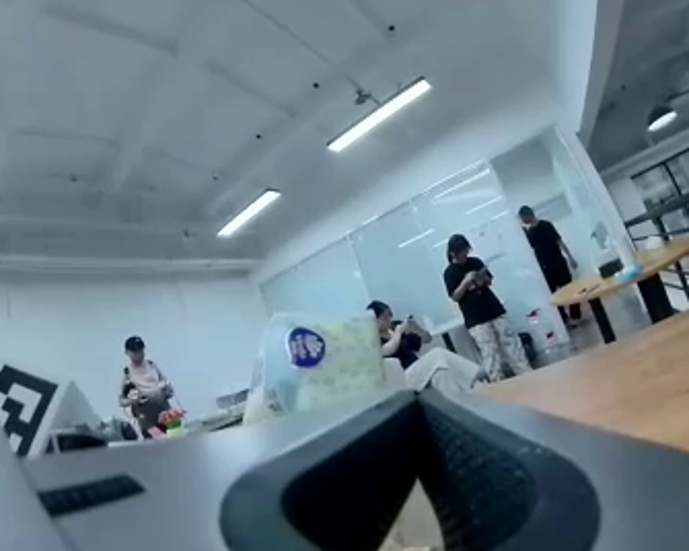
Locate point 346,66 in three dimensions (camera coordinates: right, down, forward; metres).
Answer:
(-0.062, -2.338, 3.086)

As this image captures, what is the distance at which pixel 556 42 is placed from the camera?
5.963 ft

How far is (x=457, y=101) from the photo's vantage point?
11.044ft

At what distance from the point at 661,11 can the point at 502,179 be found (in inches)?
135.65

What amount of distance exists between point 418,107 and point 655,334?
3.911 meters

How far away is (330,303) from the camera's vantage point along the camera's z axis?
15.685 ft

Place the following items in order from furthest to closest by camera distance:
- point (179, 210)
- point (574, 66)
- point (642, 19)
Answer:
point (179, 210) → point (642, 19) → point (574, 66)

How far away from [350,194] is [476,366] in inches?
124.68

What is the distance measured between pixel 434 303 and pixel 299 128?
2783 mm

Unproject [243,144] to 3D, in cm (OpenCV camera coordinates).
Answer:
(-142.0, -173.1, 403.6)

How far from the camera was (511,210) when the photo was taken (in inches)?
125.27

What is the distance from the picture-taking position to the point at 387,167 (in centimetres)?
407.3

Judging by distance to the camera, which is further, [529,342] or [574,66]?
[529,342]

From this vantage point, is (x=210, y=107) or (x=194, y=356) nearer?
(x=210, y=107)

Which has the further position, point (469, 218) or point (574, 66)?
point (469, 218)

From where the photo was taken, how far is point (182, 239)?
5.098 m

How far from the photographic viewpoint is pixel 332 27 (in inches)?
100.60

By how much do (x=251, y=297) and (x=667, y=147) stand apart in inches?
312.31

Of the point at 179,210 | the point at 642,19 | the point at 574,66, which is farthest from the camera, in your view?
the point at 179,210

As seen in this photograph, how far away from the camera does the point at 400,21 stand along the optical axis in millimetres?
2570

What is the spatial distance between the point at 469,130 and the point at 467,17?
4.405ft

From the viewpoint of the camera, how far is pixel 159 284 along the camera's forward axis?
15.906ft

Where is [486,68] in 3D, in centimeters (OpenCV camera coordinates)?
(166.7, -256.3, 306.2)
